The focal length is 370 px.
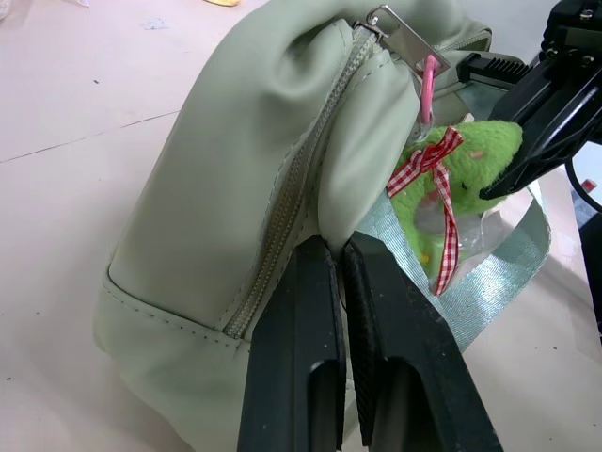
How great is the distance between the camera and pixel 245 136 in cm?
8.8

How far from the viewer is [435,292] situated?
0.138m

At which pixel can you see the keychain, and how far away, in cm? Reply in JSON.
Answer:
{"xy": [451, 185], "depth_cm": 13.4}

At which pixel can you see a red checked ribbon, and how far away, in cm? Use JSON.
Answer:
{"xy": [433, 166], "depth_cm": 13.3}

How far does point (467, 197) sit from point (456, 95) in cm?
8.6

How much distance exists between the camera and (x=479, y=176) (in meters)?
0.130

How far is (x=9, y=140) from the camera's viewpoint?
8.33 inches

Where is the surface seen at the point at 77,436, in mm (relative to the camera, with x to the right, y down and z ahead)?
(-80, 75, 131)

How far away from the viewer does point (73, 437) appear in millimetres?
131

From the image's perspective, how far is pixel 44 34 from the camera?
0.297 metres

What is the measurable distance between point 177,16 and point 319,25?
409 millimetres

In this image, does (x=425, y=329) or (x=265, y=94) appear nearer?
(x=425, y=329)

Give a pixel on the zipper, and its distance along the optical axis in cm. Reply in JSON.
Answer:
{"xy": [301, 179], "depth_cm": 9.5}

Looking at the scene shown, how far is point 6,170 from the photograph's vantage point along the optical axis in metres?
0.197

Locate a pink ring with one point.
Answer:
[429, 81]

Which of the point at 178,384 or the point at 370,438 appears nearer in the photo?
the point at 370,438

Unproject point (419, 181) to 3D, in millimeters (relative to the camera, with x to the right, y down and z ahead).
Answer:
(43, -17, 134)

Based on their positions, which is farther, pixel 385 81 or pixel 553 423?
pixel 553 423

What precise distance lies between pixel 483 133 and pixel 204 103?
0.097 meters

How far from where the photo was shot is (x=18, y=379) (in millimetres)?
136

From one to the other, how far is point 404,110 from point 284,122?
3.4 cm
